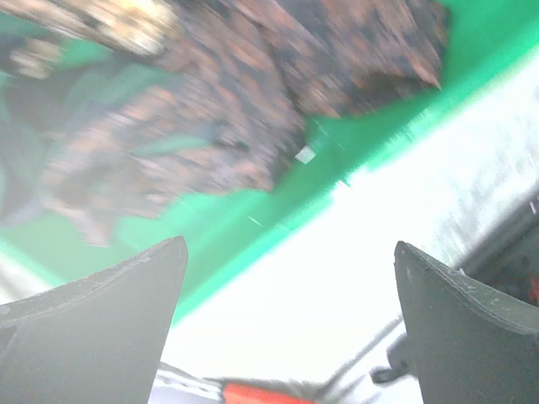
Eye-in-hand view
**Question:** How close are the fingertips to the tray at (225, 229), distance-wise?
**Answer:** Around 0.145 m, I'd say.

